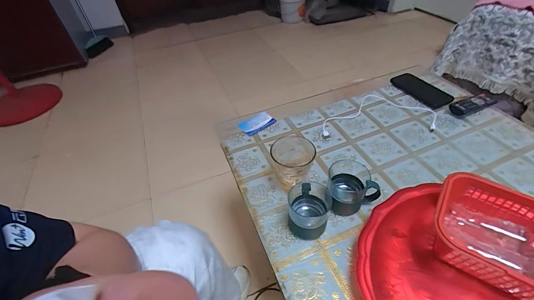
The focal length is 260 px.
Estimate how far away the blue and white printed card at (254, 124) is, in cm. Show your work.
Opposite edges: (241, 130), (271, 116)
True span ≈ 8.8 cm
Apparent span = √((271 - 241)² + (130 - 116)²) = 33 px
Distance = focal length × true span / apparent span = 260 × 8.8 / 33 = 69.3 cm
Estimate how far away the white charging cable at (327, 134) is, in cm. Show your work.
Opposite edges: (322, 122), (437, 115)
True span ≈ 30.6 cm
Apparent span = √((437 - 322)² + (122 - 115)²) = 115 px
Distance = focal length × true span / apparent span = 260 × 30.6 / 115 = 69.2 cm
